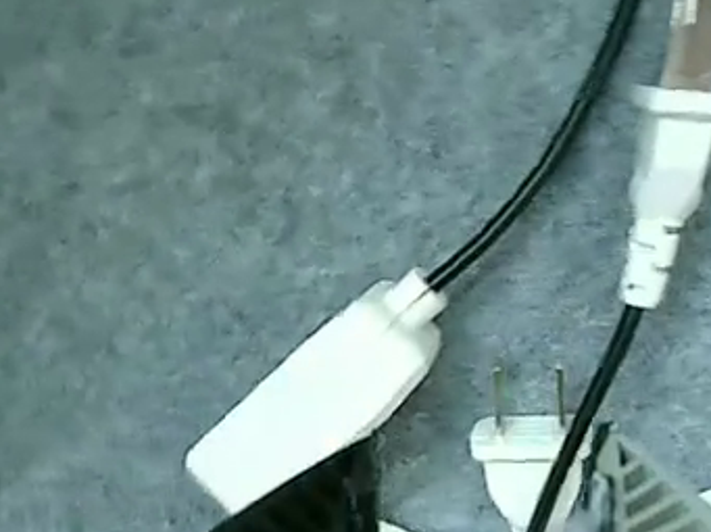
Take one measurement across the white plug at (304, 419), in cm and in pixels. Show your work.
Physical span: about 6.3 cm
Edge pixels: (218, 500), (438, 293)
Apparent span = sqrt((438 - 218)^2 + (500 - 293)^2) = 302 px
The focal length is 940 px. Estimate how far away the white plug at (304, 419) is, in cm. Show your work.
Distance = focal length * physical span / apparent span = 940 * 6.3 / 302 = 19.6 cm
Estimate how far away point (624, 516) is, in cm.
11.0
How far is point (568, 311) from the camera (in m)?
0.197
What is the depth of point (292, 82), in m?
0.193
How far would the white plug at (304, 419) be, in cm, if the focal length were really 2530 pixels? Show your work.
Distance = focal length * physical span / apparent span = 2530 * 6.3 / 302 = 52.8 cm
